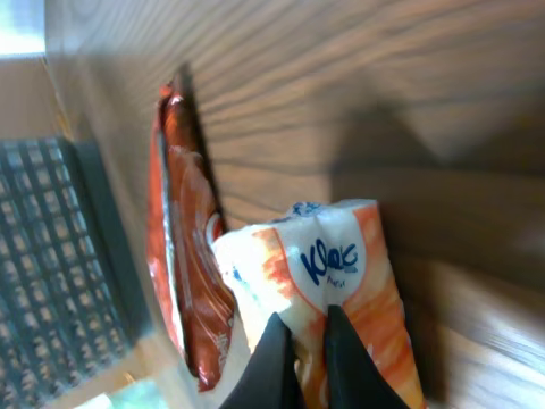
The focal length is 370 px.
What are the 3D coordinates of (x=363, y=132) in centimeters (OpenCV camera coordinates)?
(2.6, -2.1, 10.3)

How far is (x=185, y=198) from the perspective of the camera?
0.198 metres

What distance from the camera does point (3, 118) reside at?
2.642 ft

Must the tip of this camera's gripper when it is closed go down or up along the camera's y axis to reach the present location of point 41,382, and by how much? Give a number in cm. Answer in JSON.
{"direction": "down", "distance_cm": 20.3}

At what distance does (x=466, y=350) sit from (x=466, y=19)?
0.263 ft

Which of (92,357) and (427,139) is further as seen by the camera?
(92,357)

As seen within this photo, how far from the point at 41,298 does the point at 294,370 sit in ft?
1.765

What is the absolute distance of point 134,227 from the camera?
0.476 metres

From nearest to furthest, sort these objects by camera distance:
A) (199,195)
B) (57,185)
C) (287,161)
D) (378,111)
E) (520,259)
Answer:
(520,259), (378,111), (287,161), (199,195), (57,185)

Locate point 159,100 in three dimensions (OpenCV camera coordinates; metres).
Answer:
(-0.058, -0.054, 0.196)

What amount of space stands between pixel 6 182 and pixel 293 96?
19.60 inches

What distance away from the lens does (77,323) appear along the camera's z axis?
1.760ft

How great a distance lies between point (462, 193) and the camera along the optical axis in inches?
3.22

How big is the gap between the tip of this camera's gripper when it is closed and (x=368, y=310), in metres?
0.019

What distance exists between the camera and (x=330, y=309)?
8.7 cm

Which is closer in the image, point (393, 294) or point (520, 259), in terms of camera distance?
point (520, 259)

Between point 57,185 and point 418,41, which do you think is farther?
point 57,185

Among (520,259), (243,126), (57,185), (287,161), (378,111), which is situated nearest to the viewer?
(520,259)

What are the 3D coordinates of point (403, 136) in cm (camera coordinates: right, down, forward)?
(3.4, -1.7, 9.2)

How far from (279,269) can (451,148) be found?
0.048 metres

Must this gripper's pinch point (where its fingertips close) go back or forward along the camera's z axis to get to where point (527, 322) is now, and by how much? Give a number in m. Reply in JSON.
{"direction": "back", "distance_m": 0.018}

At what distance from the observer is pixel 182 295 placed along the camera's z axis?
202 millimetres

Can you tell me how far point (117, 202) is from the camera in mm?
534

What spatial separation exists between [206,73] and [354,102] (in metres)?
0.100

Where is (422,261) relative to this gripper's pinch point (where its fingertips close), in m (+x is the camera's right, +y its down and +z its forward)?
(0.034, -0.019, 0.003)

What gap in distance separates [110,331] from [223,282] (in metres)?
0.438

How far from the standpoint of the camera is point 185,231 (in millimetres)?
199
